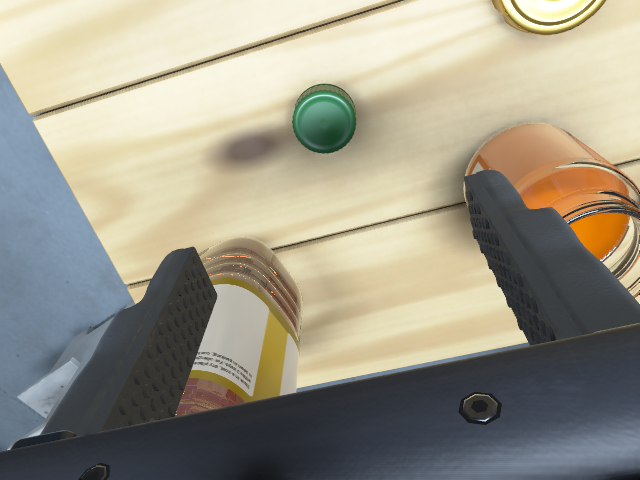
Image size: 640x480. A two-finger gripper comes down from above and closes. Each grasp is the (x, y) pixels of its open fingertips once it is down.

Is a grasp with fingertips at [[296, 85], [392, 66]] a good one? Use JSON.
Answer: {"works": false, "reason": "slips"}

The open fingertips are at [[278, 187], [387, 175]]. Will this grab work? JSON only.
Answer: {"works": false, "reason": "misses"}

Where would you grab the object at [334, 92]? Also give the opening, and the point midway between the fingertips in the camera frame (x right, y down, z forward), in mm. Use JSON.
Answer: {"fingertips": [[276, 112], [373, 120]], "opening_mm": 56, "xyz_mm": [3, -71, 292]}

